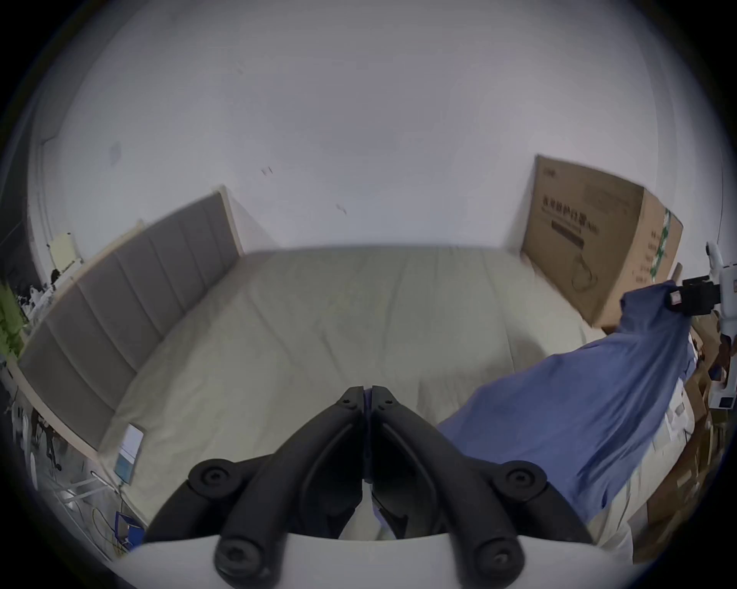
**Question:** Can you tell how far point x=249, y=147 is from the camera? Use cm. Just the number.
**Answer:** 76.2

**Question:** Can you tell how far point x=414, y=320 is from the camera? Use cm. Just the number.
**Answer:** 57.4

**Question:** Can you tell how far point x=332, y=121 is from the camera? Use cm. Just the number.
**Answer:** 70.9

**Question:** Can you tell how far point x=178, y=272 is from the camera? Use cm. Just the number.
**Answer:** 62.1

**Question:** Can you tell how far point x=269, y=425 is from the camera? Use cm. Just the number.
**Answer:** 34.6

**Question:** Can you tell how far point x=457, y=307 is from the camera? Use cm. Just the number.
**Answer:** 60.8

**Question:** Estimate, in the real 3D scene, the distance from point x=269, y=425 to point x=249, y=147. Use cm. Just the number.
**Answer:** 109.1

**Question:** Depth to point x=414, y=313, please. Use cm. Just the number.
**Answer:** 59.8

